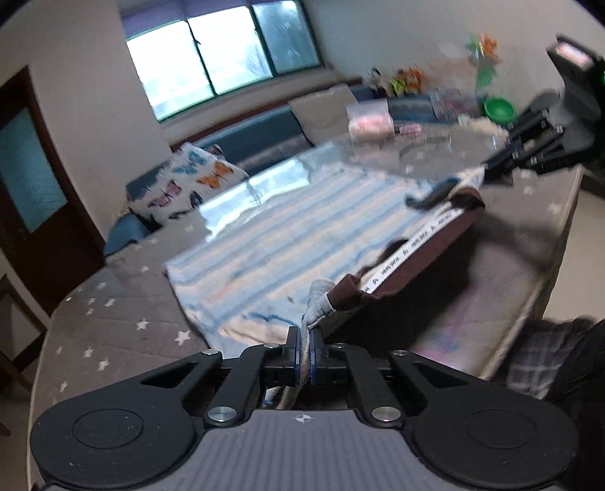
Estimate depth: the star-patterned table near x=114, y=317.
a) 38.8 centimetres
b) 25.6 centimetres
a)
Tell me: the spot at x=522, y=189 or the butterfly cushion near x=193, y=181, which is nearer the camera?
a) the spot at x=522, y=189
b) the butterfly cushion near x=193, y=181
a)
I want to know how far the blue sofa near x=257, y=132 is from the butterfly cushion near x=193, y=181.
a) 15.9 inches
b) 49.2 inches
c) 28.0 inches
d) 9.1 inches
c)
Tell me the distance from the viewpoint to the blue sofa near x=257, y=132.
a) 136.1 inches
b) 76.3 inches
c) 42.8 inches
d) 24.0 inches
b)
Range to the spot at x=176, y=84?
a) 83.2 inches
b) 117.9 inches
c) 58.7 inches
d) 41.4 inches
a)
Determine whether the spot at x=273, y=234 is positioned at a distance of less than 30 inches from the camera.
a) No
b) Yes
b)
